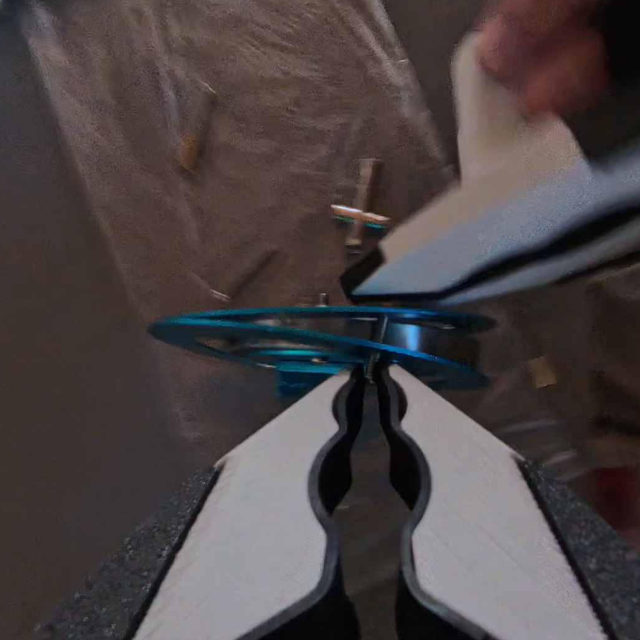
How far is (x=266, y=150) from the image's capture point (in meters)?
0.275

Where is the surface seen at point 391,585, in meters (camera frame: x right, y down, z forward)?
(0.035, 0.128, 0.218)

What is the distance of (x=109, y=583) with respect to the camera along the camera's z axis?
7.0 cm

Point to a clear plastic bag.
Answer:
(234,75)

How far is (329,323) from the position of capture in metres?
0.146

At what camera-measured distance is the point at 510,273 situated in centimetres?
14.1

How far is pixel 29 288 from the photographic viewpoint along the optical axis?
0.835 feet

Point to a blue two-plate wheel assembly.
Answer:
(321, 339)

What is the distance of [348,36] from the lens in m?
0.294

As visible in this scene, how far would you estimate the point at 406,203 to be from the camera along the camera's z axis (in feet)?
0.887

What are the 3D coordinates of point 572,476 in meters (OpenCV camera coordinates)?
(0.131, 0.080, 0.232)

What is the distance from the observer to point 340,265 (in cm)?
26.1
